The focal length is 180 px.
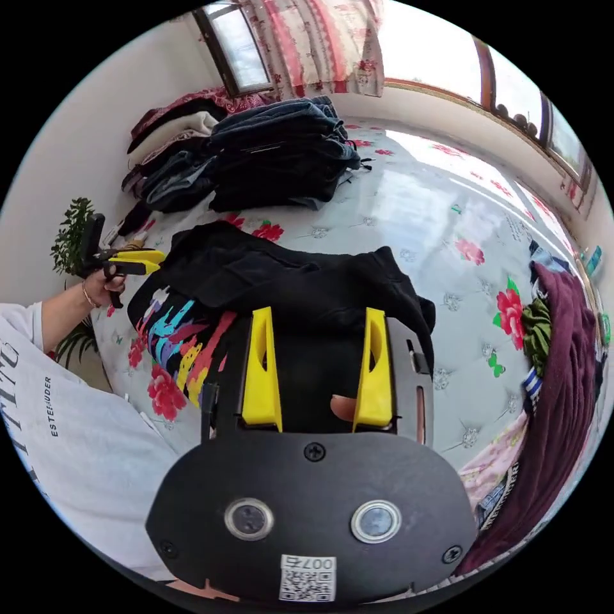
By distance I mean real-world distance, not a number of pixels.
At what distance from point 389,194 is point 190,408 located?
65.3cm

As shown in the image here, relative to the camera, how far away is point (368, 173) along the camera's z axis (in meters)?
0.454

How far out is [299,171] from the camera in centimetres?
31.9

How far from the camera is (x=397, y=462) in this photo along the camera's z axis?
0.125ft

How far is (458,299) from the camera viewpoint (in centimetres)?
25.0

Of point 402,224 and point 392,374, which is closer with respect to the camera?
point 392,374

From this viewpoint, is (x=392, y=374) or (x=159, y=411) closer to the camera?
(x=392, y=374)

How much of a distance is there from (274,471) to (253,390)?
1.37 inches

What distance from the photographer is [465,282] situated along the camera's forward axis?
0.851 ft

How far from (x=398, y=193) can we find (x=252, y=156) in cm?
39.8

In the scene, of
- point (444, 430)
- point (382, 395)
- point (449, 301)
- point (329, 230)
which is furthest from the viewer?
point (329, 230)

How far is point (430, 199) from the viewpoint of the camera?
368 mm

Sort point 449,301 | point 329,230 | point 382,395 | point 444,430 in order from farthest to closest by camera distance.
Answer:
1. point 329,230
2. point 449,301
3. point 444,430
4. point 382,395

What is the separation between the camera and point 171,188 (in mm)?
465

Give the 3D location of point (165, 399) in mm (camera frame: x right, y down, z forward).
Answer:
(-267, 163, 247)

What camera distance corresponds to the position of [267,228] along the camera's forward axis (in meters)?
0.397

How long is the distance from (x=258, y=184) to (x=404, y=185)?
1.371ft

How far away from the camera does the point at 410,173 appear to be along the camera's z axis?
1.443 feet

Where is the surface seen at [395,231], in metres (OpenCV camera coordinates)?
(0.187, -0.172, 0.331)

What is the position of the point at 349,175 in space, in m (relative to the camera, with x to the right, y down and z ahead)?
(0.127, -0.414, 0.441)

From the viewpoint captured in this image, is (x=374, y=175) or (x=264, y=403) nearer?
(x=264, y=403)

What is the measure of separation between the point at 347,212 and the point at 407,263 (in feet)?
0.624

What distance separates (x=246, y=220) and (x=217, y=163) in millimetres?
199
